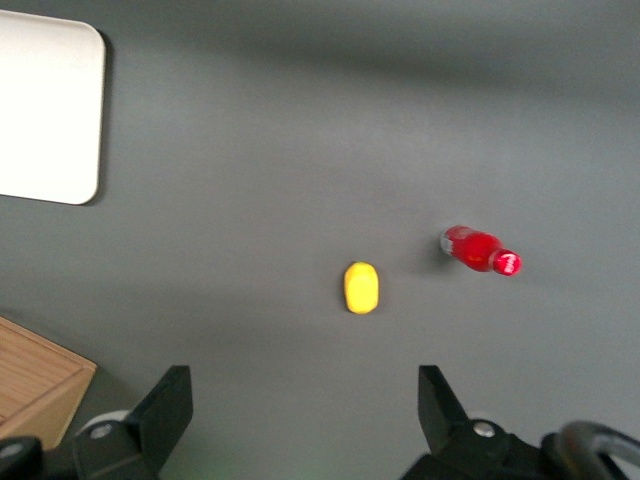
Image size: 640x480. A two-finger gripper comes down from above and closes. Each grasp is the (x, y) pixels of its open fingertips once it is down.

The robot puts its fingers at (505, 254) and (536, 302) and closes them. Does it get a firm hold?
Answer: No

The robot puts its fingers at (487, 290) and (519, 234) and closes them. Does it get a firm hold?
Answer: Yes

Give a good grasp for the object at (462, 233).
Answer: [[486, 231], [518, 279]]

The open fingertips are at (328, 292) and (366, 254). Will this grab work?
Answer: No

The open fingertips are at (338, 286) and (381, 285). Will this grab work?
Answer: Yes

